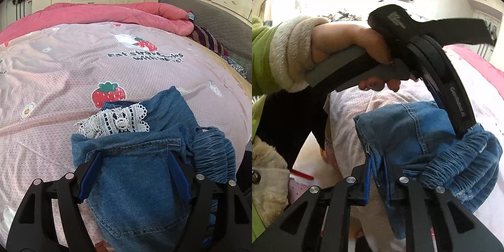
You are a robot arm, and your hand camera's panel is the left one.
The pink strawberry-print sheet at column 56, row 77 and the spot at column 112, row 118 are 15.4 centimeters apart.
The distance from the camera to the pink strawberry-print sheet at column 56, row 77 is 18.3 centimeters.
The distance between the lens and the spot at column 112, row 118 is 12.4 centimeters.
